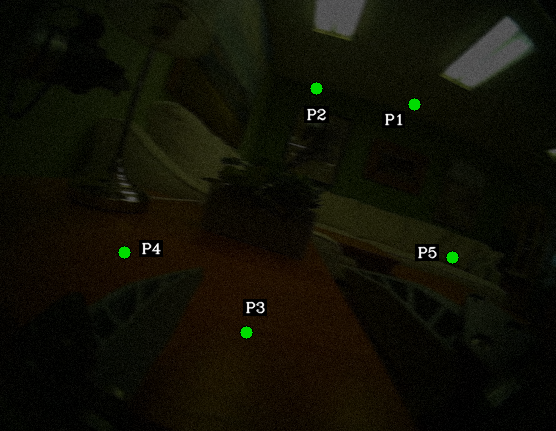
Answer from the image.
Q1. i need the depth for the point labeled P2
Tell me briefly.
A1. Around 2.89 meters.

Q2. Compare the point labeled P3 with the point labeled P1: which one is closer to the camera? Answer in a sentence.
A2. It looks like the point labeled P3 is nearer.

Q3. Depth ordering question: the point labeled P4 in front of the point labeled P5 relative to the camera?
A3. Yep.

